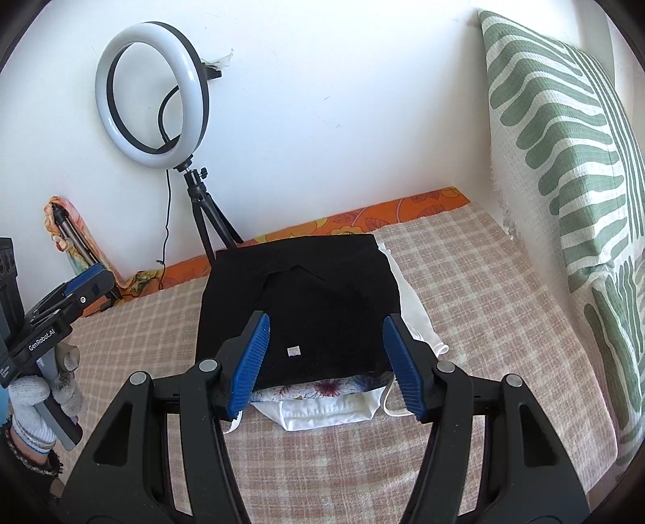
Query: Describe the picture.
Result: A black gripper with blue pads faces a folded black garment stacked on other cloth on a checked bedcover, with a ring light on a tripod, a green and white patterned fabric, and a gloved hand holding another gripper nearby.
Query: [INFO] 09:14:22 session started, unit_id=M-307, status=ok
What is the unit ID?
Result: The unit ID is M-307.
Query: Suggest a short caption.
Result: A gripper reaches toward folded clothes on a bed.
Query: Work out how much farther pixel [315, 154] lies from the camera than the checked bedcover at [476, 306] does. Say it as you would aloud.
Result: One hundred thirty millimetres.
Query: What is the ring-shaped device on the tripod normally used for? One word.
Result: Lighting
